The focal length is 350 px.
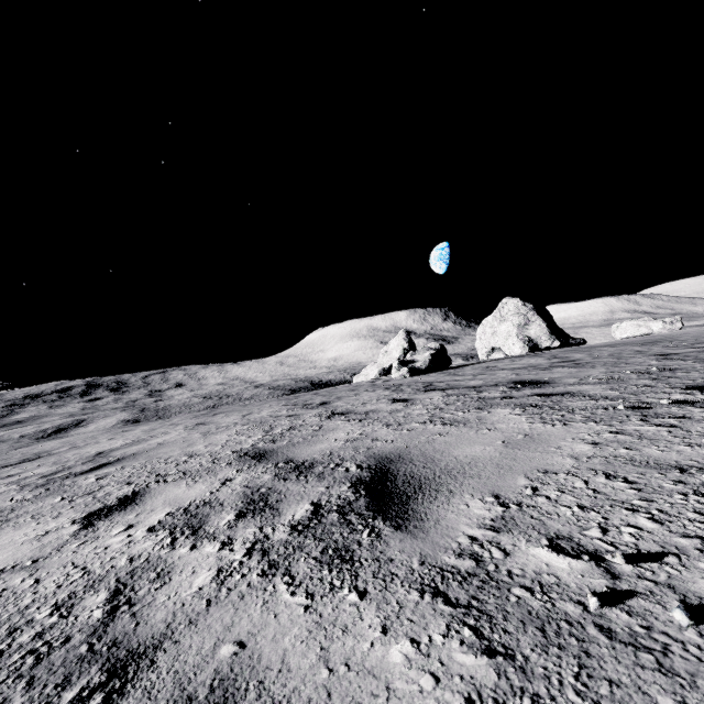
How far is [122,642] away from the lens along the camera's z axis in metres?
1.03

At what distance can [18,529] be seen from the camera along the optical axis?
2346 millimetres

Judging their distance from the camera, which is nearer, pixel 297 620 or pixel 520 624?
pixel 520 624

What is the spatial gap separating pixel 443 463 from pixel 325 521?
0.84 metres

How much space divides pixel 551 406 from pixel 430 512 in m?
2.29

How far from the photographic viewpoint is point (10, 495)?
11.4 feet

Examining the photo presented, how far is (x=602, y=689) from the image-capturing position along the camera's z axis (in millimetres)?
681

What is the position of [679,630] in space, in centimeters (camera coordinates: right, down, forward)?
(72, 62, 78)

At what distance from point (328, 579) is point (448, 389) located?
529 centimetres

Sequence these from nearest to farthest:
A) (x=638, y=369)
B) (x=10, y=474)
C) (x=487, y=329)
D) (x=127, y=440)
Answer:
1. (x=638, y=369)
2. (x=10, y=474)
3. (x=127, y=440)
4. (x=487, y=329)

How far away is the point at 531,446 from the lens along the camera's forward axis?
7.06 ft

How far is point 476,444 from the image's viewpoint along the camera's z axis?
2.37 meters

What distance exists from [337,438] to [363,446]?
591 millimetres

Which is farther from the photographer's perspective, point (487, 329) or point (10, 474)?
point (487, 329)

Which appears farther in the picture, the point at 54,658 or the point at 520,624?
the point at 54,658

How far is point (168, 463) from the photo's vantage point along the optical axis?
3.69 m

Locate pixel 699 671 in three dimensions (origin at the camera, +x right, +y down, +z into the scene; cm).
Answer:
(68, 62, 69)

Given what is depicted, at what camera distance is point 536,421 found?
2.74 metres

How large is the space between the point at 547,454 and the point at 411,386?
266 inches

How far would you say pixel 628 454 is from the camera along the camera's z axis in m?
1.77

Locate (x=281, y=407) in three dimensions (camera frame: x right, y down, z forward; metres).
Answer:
(-1.73, 1.35, 8.56)

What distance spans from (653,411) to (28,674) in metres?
3.43

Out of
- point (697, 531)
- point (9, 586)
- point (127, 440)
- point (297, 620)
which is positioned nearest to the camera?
point (297, 620)
